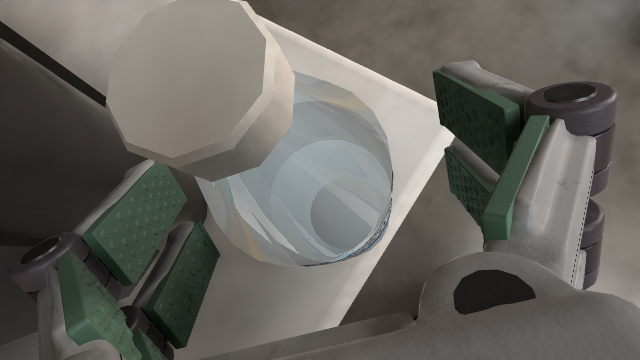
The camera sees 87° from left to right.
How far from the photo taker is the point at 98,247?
90 mm

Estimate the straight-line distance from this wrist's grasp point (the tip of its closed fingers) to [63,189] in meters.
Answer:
0.095

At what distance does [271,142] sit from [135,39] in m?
0.027

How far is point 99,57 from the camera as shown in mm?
322

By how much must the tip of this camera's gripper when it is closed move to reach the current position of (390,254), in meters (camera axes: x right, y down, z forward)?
(0.190, 0.198, 0.777)

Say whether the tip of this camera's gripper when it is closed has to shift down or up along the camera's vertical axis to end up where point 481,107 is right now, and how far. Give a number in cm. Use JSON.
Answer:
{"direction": "up", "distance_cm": 1.9}

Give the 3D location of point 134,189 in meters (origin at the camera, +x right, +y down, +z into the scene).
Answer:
(-0.059, 0.003, 0.108)

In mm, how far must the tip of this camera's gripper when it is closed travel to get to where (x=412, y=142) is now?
141

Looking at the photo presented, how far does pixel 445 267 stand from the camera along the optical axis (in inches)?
1.68

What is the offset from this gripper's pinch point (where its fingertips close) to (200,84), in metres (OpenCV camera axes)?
(-0.015, -0.015, -0.078)

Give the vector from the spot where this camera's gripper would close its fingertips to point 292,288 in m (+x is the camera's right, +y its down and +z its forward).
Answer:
(-0.017, 0.077, 0.115)

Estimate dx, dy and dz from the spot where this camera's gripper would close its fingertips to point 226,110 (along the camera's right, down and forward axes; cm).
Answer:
(-1.1, -1.0, -7.9)

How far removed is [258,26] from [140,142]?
0.082 ft

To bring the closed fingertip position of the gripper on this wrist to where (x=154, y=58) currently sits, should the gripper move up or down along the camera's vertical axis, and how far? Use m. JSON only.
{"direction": "up", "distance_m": 0.019}

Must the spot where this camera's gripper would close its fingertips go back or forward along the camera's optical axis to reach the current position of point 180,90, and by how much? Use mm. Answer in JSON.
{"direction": "back", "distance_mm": 77}

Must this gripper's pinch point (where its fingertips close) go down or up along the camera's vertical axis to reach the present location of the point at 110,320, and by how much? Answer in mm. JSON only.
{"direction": "down", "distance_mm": 29}

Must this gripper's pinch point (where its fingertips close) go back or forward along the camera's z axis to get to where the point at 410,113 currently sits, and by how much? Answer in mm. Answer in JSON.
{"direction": "forward", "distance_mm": 124}

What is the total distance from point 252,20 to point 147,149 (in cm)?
2.5

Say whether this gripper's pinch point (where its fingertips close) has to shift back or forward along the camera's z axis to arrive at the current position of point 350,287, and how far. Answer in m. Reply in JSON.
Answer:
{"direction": "forward", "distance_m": 0.109}

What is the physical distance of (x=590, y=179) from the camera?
6.2 centimetres
